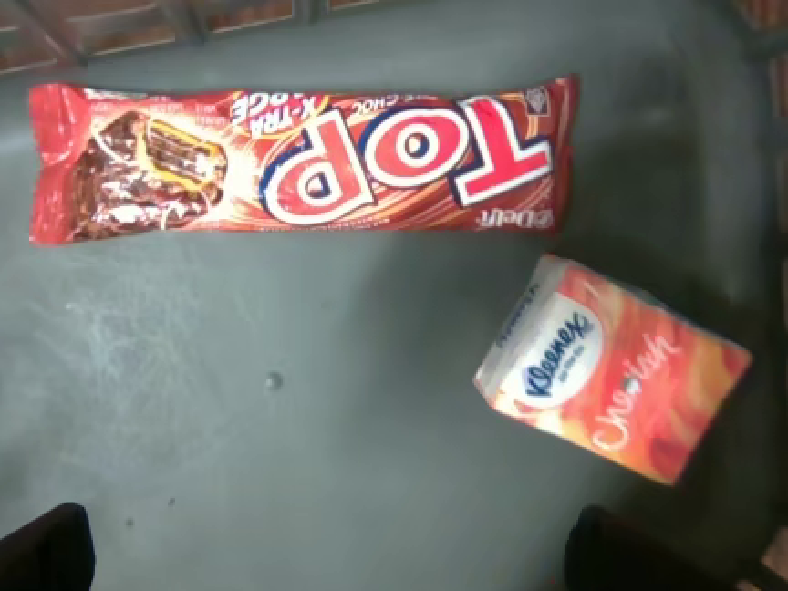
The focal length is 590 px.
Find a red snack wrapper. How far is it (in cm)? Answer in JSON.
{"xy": [225, 161], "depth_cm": 18.6}
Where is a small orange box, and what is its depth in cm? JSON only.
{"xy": [606, 373], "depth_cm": 19.0}
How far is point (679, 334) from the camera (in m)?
0.190
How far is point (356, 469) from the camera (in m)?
0.221
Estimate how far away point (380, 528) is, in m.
0.225
